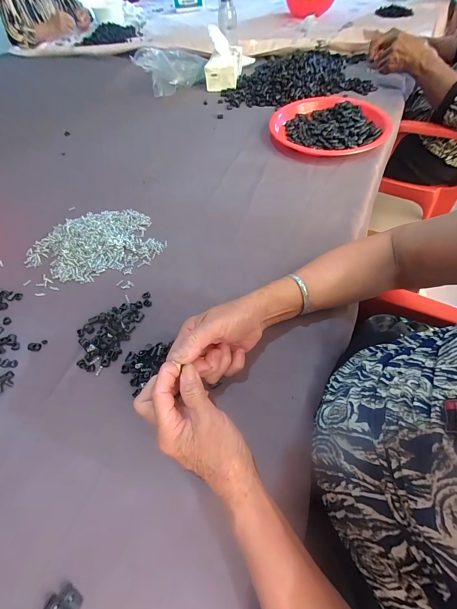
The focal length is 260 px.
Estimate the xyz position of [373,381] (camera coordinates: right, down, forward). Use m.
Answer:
(0.166, 0.088, 0.297)

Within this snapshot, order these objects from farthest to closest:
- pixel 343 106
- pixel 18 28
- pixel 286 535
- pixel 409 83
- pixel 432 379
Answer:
pixel 18 28 > pixel 409 83 > pixel 343 106 > pixel 432 379 > pixel 286 535

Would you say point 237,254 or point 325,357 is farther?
point 237,254

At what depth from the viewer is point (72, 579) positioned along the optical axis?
0.786ft

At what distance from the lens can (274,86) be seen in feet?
2.34

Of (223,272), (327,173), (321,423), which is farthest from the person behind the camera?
(327,173)

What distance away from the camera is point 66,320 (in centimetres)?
38.7

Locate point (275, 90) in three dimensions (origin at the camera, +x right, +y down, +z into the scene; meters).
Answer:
(0.130, -0.592, 0.715)

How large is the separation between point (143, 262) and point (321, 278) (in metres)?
0.29

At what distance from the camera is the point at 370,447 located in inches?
10.16

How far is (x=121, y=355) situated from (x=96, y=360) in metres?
0.03

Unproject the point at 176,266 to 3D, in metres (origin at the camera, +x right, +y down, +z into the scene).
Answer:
(-0.084, -0.061, 0.419)

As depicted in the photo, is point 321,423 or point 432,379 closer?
point 432,379

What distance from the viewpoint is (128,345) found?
1.174ft

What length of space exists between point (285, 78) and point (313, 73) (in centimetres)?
9.7

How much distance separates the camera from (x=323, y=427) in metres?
0.31

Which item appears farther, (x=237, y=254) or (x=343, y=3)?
(x=343, y=3)

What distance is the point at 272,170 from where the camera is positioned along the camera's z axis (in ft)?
1.82

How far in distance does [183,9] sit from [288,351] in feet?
6.52

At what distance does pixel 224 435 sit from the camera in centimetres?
22.6

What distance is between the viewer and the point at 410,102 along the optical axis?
756mm

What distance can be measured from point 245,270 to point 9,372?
35.3 centimetres

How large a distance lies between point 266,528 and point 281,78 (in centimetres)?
95.0
